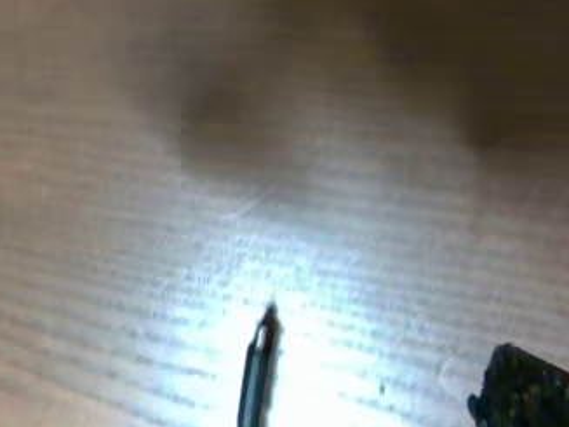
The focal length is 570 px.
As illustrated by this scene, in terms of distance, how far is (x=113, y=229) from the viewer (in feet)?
0.544

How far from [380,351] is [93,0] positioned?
12.5cm

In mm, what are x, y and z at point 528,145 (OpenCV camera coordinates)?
(55, -16, 143)

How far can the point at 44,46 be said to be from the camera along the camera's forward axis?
0.515ft

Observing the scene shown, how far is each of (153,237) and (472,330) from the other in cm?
8.9

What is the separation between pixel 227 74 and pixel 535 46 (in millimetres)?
71

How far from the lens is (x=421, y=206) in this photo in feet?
0.492

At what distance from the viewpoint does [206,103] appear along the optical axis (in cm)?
15.3

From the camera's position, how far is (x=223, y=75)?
0.151 m

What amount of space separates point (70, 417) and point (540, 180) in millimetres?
158

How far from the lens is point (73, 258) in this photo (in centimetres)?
17.0

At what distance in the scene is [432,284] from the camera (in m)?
0.154

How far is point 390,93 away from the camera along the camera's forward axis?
0.145m

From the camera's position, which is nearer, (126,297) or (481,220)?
(481,220)

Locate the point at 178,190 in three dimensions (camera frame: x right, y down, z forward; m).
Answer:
(-0.031, -0.007, 0.160)

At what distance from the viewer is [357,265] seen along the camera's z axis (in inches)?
6.14

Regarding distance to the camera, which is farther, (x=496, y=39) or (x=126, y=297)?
(x=126, y=297)

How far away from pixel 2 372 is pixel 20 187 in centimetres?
6.9

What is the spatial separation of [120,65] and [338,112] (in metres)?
0.062

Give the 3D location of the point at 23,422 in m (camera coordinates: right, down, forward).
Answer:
(-0.093, 0.075, 0.188)
